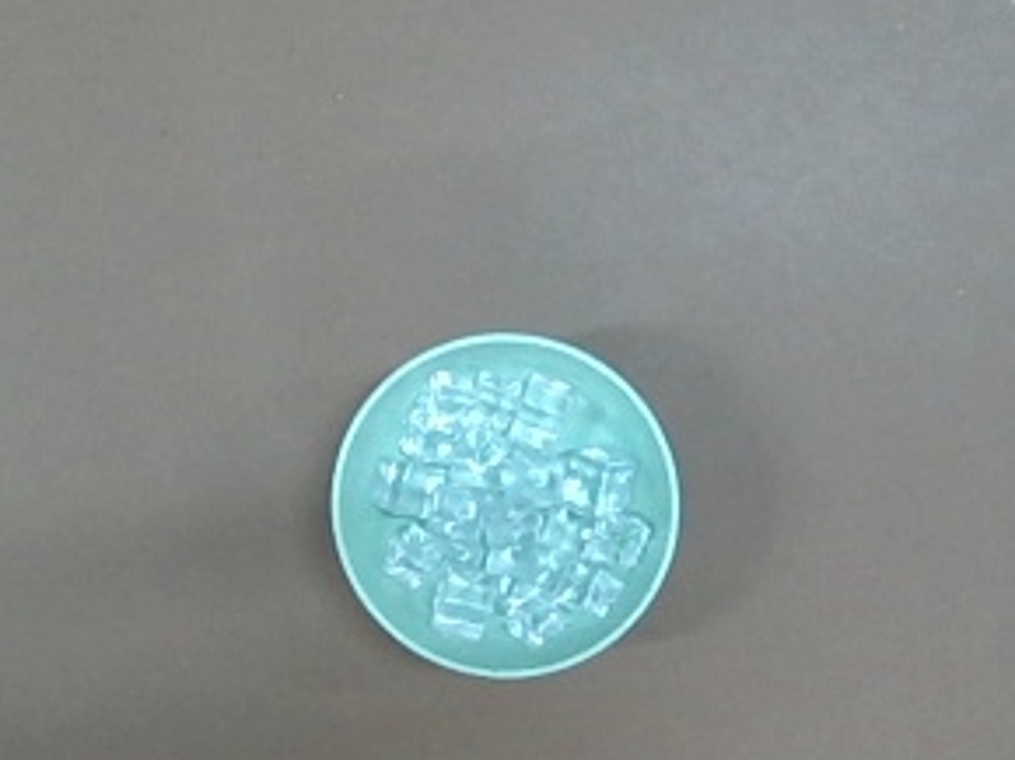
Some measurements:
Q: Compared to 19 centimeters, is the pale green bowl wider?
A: No.
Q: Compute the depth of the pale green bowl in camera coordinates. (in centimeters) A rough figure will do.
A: Somewhere near 54 centimeters.
